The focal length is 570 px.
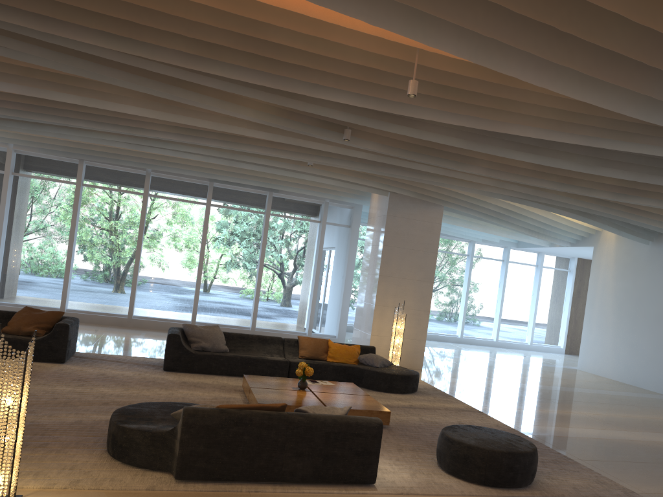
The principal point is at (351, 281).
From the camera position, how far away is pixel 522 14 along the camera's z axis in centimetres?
385

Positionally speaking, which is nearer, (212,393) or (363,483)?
(363,483)

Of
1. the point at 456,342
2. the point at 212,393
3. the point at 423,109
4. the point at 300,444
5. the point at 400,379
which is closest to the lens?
the point at 300,444

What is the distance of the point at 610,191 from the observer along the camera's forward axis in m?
8.92

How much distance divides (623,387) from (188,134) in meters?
11.3

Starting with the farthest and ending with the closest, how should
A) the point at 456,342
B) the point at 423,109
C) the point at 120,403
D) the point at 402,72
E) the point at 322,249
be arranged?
the point at 456,342 > the point at 322,249 > the point at 120,403 > the point at 423,109 > the point at 402,72

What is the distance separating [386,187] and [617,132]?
5322mm

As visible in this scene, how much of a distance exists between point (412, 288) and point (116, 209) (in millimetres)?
6808

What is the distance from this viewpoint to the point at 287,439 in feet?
15.3

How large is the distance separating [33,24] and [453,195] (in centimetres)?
845

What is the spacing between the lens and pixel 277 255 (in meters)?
13.9

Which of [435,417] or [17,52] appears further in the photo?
[435,417]

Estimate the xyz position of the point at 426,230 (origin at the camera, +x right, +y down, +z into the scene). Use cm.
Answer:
(158, -109, 1210)

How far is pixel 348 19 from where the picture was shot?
4987mm

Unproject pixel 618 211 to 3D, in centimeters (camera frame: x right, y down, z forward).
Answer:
(487, -128, 1046)

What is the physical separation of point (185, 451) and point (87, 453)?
1.01 meters

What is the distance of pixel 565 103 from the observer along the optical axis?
231 inches

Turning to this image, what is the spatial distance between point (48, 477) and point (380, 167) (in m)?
6.53

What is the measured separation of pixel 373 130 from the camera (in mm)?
7489

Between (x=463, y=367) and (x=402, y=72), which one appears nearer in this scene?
(x=402, y=72)

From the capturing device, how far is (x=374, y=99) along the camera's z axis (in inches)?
231

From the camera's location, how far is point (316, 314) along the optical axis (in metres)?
14.2

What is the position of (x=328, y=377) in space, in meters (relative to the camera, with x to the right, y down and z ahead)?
(-0.37, 1.55, 9.24)
